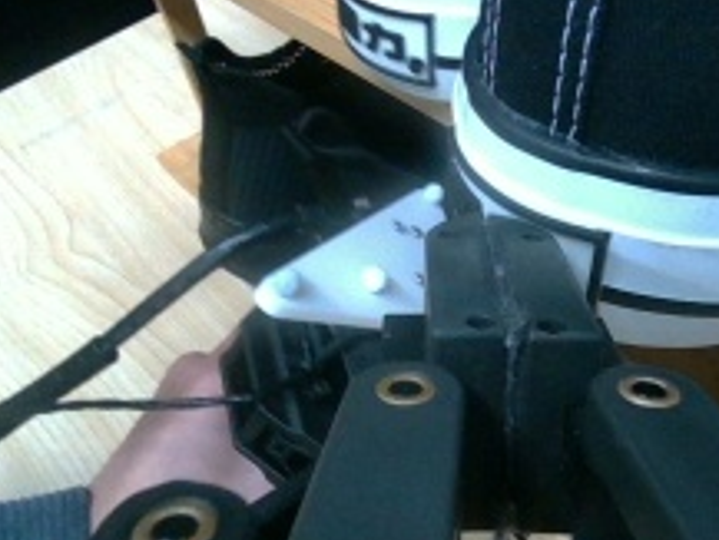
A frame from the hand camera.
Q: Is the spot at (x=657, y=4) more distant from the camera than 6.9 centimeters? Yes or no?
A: Yes.
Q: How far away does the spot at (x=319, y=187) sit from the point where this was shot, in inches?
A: About 10.2 inches.
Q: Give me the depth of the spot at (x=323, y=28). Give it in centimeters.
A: About 19.5 centimeters.
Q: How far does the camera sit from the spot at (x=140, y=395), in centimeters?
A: About 36.1 centimeters.
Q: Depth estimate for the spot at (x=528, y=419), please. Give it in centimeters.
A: About 8.0 centimeters.
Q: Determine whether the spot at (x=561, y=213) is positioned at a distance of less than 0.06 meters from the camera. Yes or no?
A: No.
